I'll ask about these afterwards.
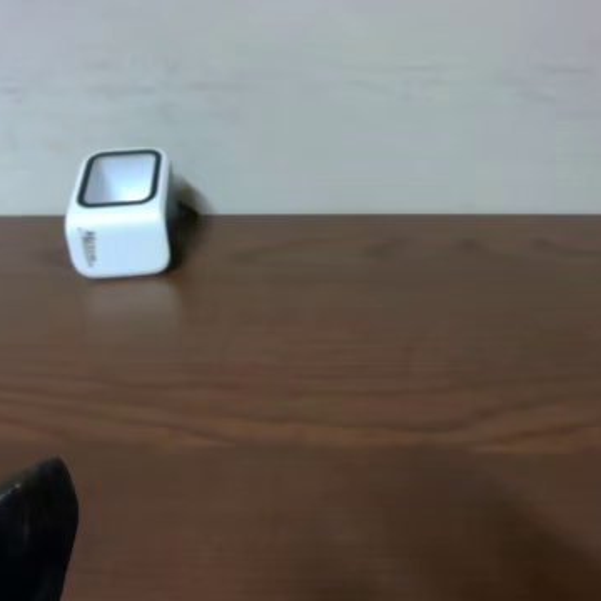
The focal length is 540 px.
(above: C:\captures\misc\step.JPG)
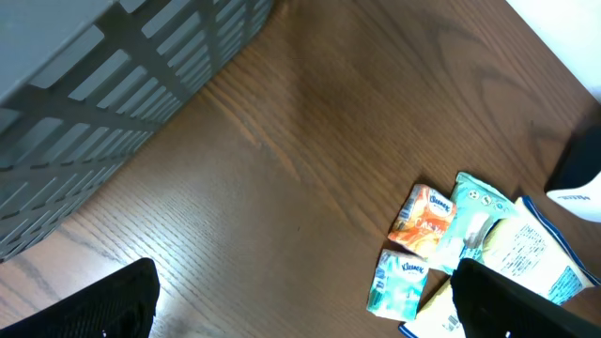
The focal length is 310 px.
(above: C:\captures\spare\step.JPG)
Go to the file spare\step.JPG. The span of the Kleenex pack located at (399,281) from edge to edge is 55mm.
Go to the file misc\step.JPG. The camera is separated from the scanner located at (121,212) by 468mm.
